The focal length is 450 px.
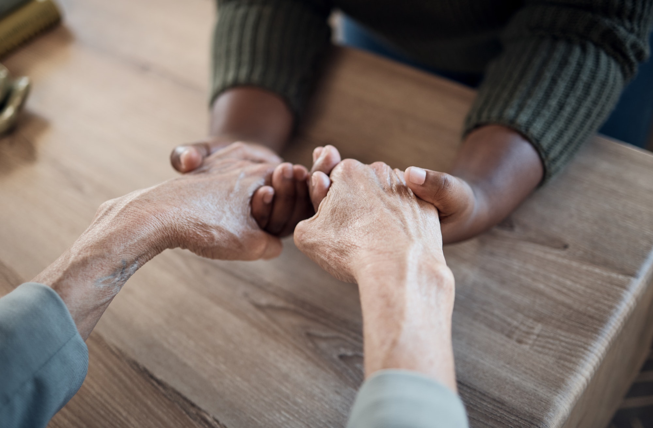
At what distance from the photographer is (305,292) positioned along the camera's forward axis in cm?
54

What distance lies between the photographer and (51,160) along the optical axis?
68 centimetres

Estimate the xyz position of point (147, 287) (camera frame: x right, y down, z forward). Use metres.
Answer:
(-0.22, 0.09, 0.54)

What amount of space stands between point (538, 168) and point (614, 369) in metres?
0.28

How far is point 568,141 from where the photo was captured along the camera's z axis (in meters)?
0.57

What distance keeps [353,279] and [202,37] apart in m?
0.64

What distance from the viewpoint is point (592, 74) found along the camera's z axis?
56 cm

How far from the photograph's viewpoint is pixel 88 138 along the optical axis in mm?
704

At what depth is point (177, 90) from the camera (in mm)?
759

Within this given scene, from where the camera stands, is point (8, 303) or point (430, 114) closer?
point (8, 303)

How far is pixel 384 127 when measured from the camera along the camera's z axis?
2.23ft

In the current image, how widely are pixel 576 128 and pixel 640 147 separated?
1.06 ft

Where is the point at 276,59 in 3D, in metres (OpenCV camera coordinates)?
(-0.08, -0.24, 0.68)

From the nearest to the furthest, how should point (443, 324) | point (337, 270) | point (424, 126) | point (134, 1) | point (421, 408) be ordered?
point (421, 408)
point (443, 324)
point (337, 270)
point (424, 126)
point (134, 1)

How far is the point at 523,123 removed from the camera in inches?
21.6

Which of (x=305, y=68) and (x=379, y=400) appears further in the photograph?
(x=305, y=68)

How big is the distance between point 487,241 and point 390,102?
0.27 meters

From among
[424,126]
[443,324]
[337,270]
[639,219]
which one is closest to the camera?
[443,324]

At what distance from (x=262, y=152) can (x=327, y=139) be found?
0.13 metres

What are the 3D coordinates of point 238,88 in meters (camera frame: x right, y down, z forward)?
(-0.13, -0.19, 0.67)

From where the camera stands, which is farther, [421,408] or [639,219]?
[639,219]

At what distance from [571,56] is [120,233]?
0.57 m

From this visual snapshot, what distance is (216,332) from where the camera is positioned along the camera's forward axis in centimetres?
50
